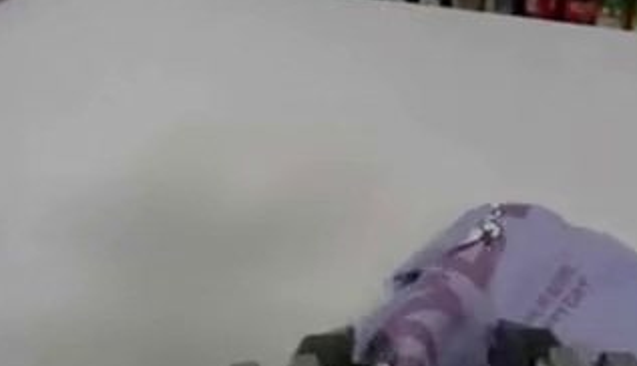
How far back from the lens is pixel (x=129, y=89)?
Looks like 485 millimetres.

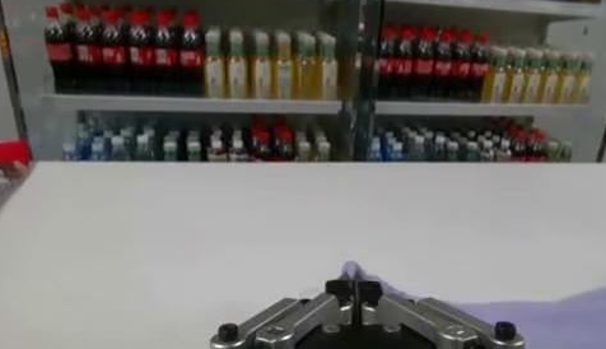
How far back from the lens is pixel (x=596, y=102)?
Looks like 1521 millimetres.

